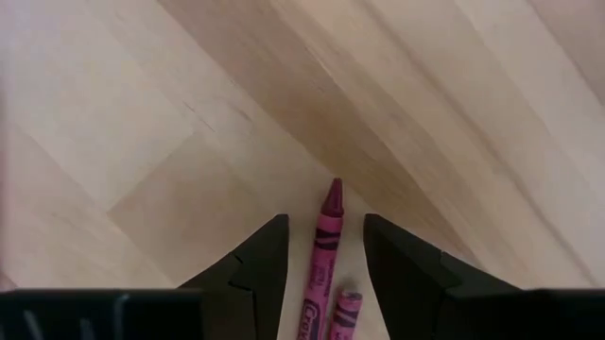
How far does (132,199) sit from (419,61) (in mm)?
111

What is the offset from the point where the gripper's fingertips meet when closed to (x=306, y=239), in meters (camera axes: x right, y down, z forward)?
(-0.008, 0.006, 0.002)

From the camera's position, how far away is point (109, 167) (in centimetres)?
10.8

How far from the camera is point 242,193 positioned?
109 mm

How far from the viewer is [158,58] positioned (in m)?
0.103

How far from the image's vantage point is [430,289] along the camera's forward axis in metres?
0.064

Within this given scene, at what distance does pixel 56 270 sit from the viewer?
11.5cm

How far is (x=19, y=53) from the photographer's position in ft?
0.338

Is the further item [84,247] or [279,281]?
[84,247]

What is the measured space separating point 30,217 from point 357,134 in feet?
0.402

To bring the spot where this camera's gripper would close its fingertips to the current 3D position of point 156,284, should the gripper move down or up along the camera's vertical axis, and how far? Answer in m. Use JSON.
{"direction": "down", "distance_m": 0.024}

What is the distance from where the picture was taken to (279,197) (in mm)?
109

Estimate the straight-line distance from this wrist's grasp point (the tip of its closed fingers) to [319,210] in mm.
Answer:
6

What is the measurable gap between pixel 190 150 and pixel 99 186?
0.119ft

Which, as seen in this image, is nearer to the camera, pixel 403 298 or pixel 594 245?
pixel 403 298

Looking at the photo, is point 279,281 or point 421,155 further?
point 421,155

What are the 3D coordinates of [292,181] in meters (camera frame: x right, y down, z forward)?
(-0.003, 0.003, 0.108)

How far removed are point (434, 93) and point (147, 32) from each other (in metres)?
0.098

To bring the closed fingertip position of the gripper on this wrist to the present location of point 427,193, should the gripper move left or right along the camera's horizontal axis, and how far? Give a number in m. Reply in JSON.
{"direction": "right", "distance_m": 0.034}

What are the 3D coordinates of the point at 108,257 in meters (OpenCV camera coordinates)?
(-0.072, 0.032, 0.113)

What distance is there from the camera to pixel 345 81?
103 millimetres

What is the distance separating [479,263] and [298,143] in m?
0.080

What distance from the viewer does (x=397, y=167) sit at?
107mm

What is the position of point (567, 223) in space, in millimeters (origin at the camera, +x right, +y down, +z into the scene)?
(96, 18, 108)

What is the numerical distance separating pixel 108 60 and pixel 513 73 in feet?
0.448
